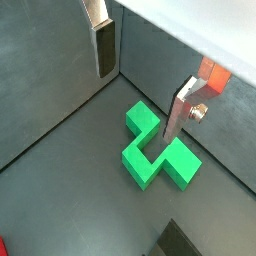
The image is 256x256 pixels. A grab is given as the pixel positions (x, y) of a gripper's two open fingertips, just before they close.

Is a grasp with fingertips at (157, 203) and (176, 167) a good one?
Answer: No

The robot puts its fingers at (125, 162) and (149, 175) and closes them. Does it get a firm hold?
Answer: No

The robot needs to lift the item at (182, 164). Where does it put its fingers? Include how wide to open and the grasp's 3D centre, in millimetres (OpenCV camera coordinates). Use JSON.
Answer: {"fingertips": [[126, 146], [155, 188]], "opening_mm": 87, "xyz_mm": [29, 54, 307]}

